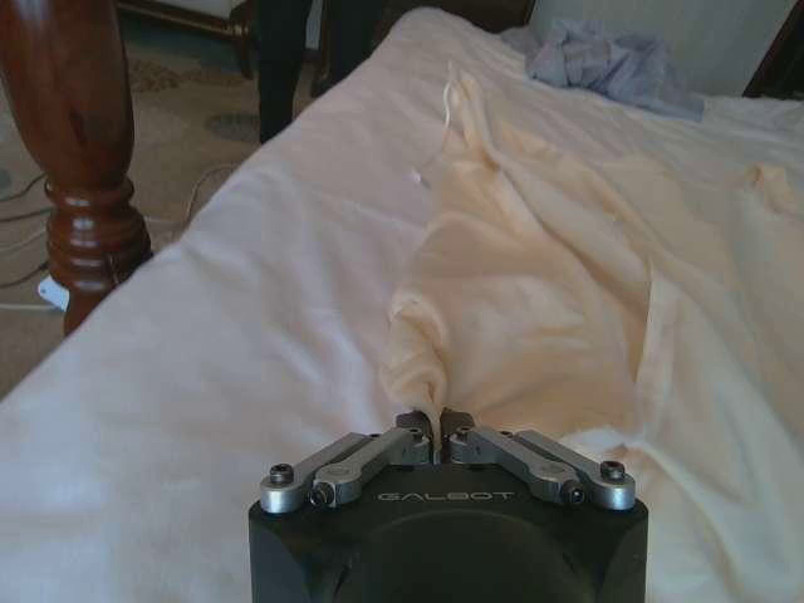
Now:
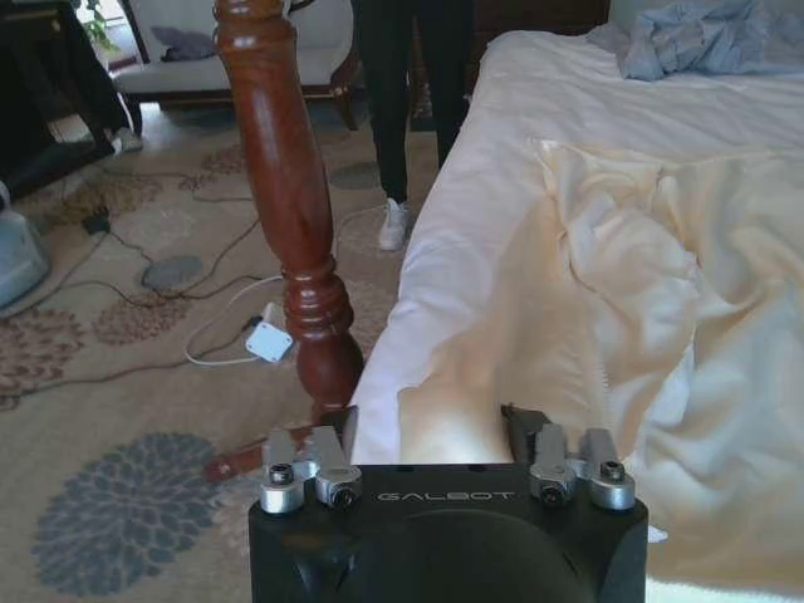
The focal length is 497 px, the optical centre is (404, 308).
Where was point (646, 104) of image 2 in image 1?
[547, 104]
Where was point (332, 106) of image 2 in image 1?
[227, 45]
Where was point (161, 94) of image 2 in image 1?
out of view
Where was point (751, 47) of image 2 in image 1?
[649, 81]
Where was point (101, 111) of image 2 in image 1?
out of view
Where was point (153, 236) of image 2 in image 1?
out of view
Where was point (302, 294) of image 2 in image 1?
[74, 224]
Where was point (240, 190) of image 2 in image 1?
hidden
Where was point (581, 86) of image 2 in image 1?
[485, 72]
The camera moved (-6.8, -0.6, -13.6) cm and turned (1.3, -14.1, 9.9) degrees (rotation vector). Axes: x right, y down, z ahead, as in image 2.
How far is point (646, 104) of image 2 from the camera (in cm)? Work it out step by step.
Same point in image 1: (547, 104)
Lens distortion: small
Corrected for the turn = (547, 104) rotated by (-1.3, 14.1, -9.9) degrees = (648, 63)
Parallax in y = 63 − 104 = -41 px
Pixels from centre = 63 − 308 = -245 px
Depth = (focal length × move down − pixels from centre × move ahead) ÷ parallax = (497 × (-0.6) − (-245) × (-13.6)) ÷ (-41) = (-298.2 − 3332) ÷ (-41) = -3630.2 ÷ (-41) = 88.5 cm
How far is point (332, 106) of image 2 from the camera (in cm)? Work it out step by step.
Same point in image 1: (227, 45)
Lens distortion: small
Corrected for the turn = (227, 45) rotated by (-1.3, 14.1, -9.9) degrees = (319, 97)
Parallax in x = 319 − 332 = -13 px
Pixels from centre = 319 − 404 = -85 px
Depth = (focal length × move right − pixels from centre × move ahead) ÷ parallax = (497 × (-6.8) − (-85) × (-13.6)) ÷ (-13) = (-3379.6 − 1156) ÷ (-13) = -4535.6 ÷ (-13) = 348.9 cm
